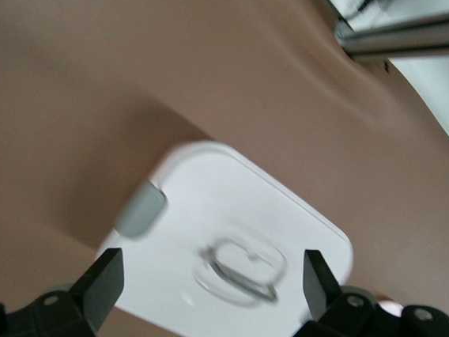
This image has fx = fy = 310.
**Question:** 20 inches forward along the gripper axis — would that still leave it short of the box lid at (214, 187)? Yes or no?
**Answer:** No.

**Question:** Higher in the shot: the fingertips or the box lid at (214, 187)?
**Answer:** The box lid at (214, 187).

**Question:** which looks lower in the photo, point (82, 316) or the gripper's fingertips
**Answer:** Point (82, 316).

